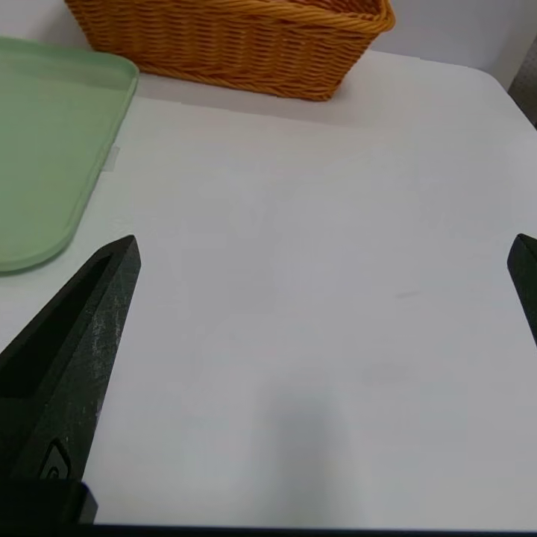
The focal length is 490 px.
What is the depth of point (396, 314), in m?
0.286
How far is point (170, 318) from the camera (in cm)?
25.6
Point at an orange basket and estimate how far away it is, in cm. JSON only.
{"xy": [278, 47], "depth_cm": 41.0}
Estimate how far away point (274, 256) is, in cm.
30.4
